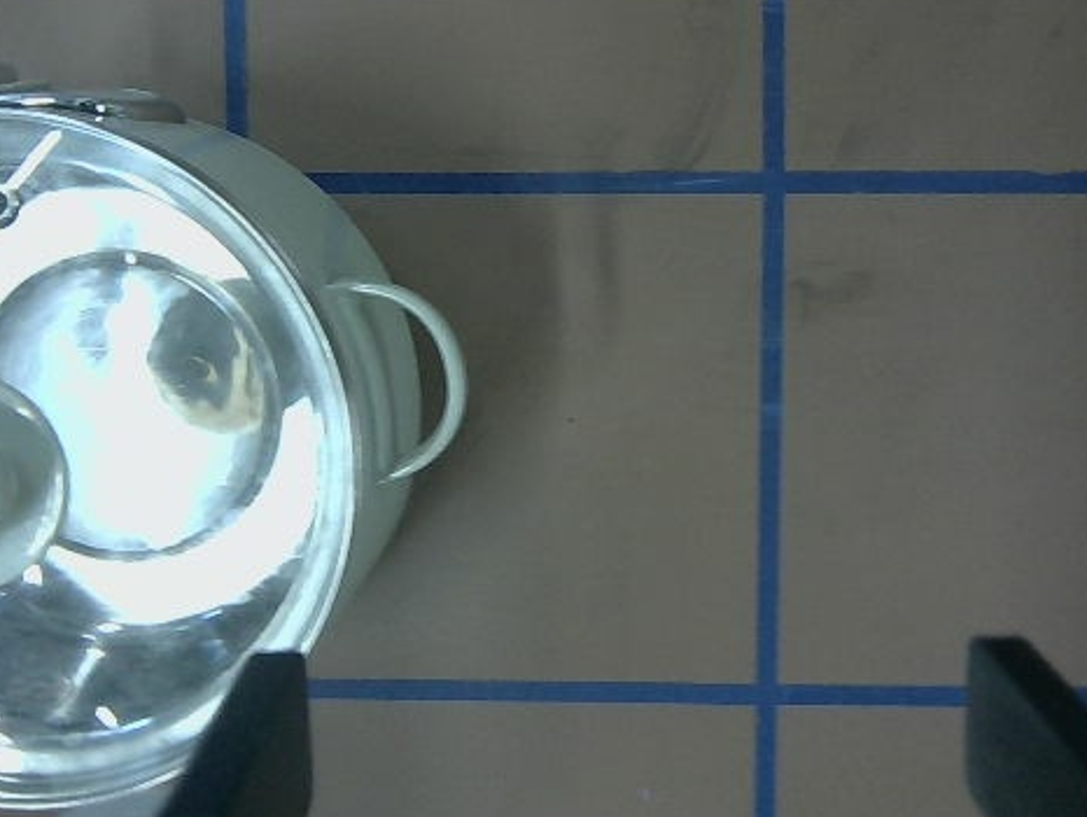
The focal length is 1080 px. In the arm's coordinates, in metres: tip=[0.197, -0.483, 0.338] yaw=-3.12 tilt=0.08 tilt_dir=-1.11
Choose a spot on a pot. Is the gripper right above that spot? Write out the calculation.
Pot: at (110, 440)
Where the gripper would land: (603, 378)
Gap right in the picture ≈ -0.192 m
Gap up in the picture ≈ -0.012 m
Picture right, in the arm's axes = (cos(yaw), sin(yaw)) = (cos(-3.12), sin(-3.12)) = (-1.000, -0.022)
Picture up, in the arm's axes = (-sin(yaw), cos(yaw)) = (0.022, -1.000)
Move = gap right * picture right + gap up * picture up = -0.192 * (-1.000, -0.022) + (-0.012) * (0.022, -1.000) = (0.192, 0.016) m
Target = tip + move = (0.197, -0.483) + (0.192, 0.016) = (0.389, -0.467) m
Length of the move = sqrt(0.192^2 + 0.016^2) = 0.193 m
Lined up (within 0.02 m)? 0.193 >= 0.02, so no
